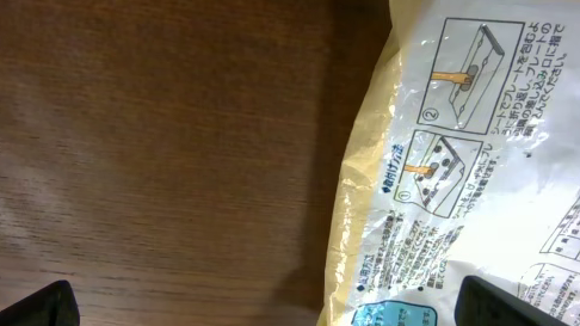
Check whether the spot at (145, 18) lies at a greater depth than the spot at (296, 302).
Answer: No.
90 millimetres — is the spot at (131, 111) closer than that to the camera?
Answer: No.
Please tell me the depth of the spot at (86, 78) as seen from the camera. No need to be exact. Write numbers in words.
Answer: One hundred forty-three millimetres.
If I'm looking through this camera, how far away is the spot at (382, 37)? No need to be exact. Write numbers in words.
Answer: One hundred thirty-nine millimetres.
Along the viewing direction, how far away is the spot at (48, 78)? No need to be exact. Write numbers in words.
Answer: One hundred forty-two millimetres.
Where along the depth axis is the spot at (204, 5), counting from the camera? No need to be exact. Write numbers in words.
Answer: One hundred thirty-three millimetres.
